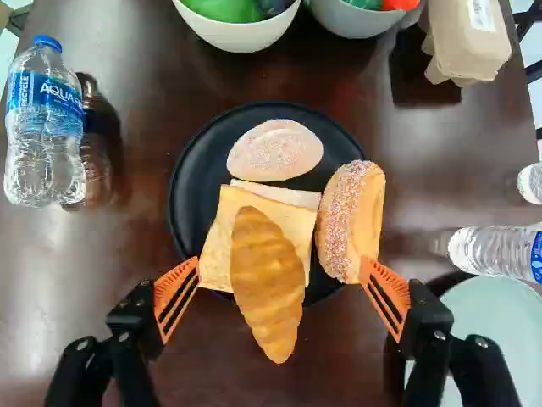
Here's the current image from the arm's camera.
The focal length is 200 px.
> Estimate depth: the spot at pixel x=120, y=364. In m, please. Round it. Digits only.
0.09
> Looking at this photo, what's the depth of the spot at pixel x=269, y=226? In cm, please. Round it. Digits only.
19
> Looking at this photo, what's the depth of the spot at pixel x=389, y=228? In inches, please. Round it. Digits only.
11
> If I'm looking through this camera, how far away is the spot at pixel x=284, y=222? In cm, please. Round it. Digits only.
22
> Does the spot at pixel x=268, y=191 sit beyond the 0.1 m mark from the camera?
yes
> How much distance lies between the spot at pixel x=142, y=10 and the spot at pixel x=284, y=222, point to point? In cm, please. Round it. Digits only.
35
